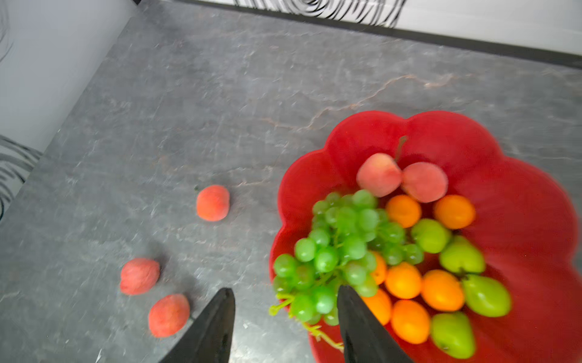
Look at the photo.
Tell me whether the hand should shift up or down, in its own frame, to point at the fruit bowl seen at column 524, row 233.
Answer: down
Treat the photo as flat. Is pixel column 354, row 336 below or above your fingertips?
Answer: below
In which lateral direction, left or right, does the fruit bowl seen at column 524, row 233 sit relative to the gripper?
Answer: right
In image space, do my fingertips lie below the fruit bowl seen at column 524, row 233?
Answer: yes
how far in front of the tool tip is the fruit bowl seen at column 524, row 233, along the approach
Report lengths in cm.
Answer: around 7.5 cm
